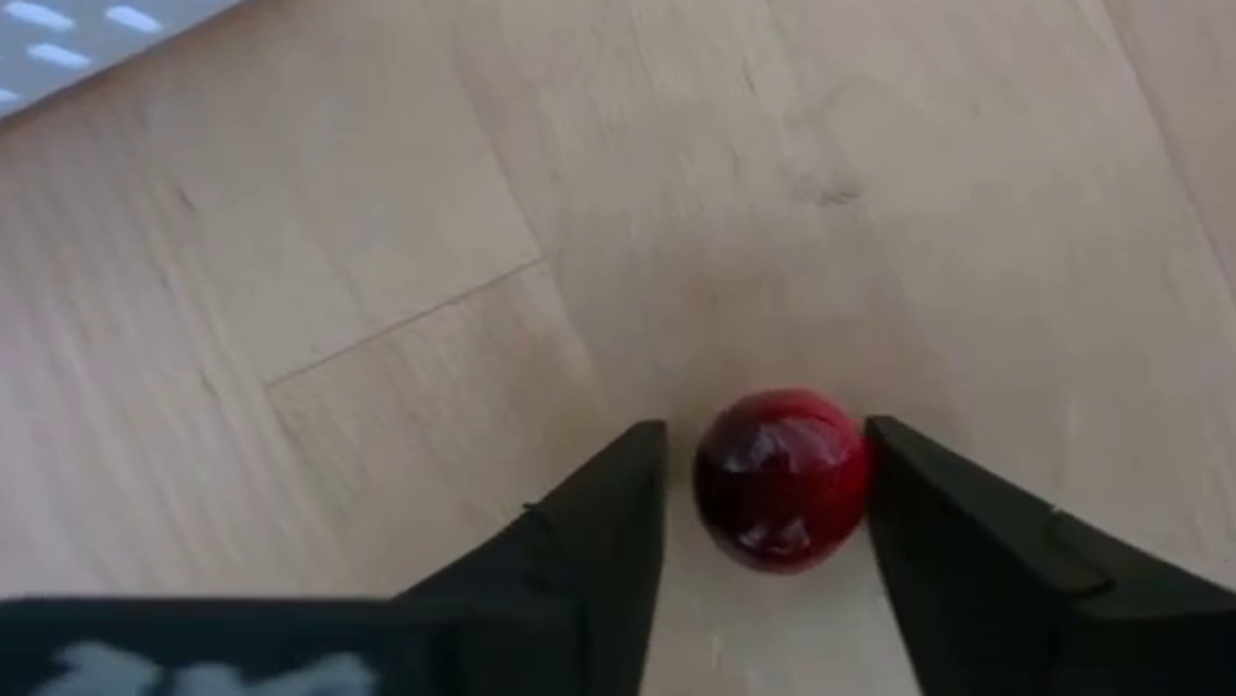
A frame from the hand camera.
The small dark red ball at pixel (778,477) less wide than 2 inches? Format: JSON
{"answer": true}
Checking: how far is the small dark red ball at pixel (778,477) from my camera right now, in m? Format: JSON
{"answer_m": 0.089}
